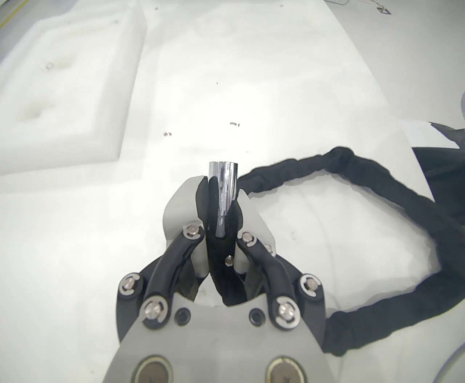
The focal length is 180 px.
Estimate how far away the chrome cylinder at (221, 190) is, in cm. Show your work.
Physical span: about 4.7 cm
Edge pixels: (220, 237), (223, 161)
Apparent span = sqrt((223 - 220)^2 + (237 - 161)^2) = 76 px
Depth = focal length * physical span / apparent span = 180 * 4.7 / 76 = 11.1 cm
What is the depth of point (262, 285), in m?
0.070
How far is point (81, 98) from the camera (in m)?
0.186
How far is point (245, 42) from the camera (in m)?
0.272
